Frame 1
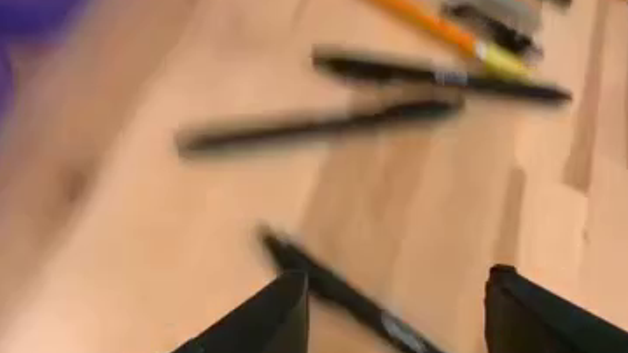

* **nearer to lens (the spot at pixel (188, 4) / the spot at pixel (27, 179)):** spot at pixel (27, 179)
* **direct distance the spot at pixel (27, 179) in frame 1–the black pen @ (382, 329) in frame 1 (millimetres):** 156
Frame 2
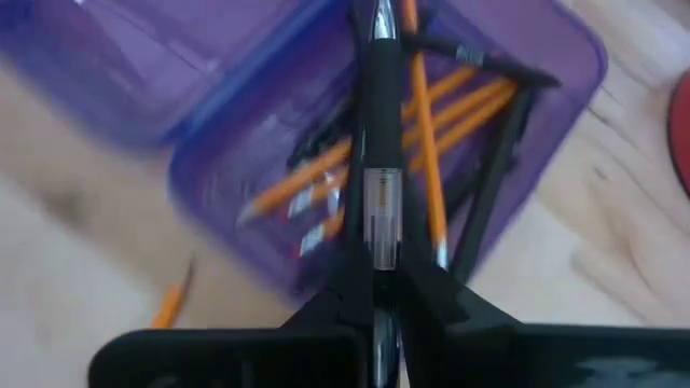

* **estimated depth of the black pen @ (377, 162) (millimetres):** 98
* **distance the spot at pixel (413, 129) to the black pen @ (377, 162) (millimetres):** 98
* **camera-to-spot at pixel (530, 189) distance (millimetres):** 179
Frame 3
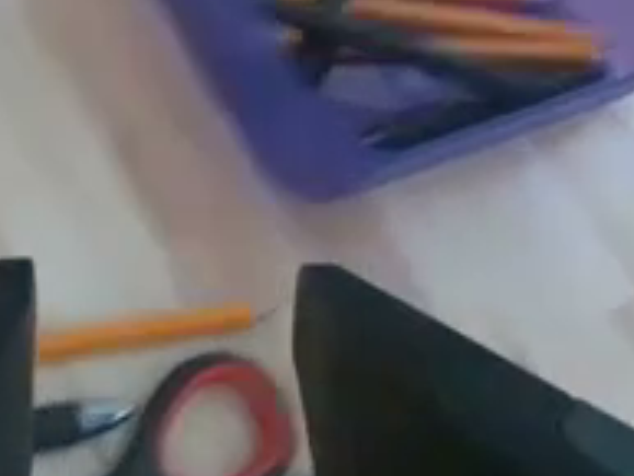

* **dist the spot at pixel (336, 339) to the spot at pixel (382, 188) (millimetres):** 277
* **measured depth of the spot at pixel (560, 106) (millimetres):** 396
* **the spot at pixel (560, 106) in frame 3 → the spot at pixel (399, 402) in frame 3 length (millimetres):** 324
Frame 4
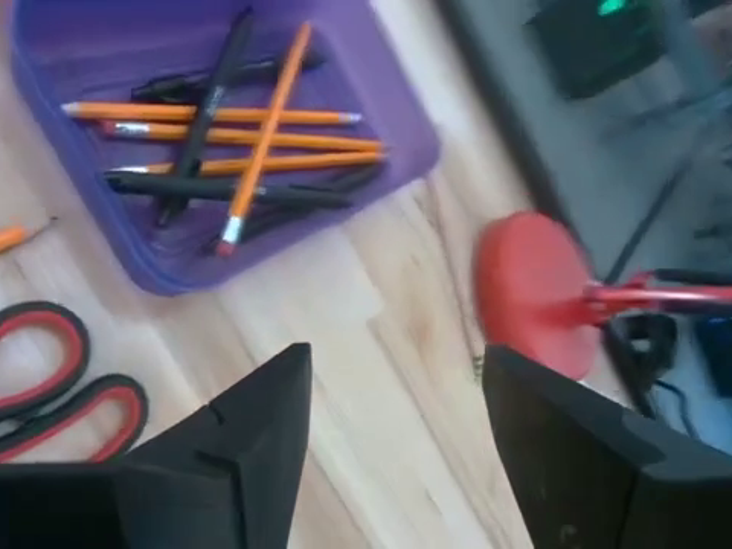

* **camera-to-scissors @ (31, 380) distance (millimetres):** 190
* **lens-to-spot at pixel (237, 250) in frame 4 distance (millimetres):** 249
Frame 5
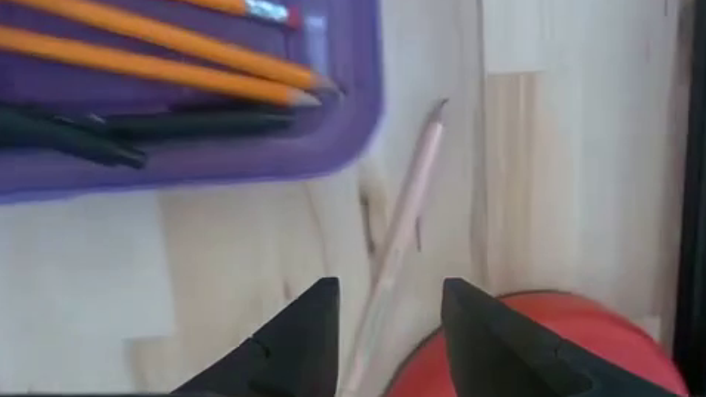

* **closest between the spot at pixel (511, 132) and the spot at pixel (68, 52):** spot at pixel (68, 52)
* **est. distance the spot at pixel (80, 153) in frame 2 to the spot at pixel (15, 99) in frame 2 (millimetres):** 41
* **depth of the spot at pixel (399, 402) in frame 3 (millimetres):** 86
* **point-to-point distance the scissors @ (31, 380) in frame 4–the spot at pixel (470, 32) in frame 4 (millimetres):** 421
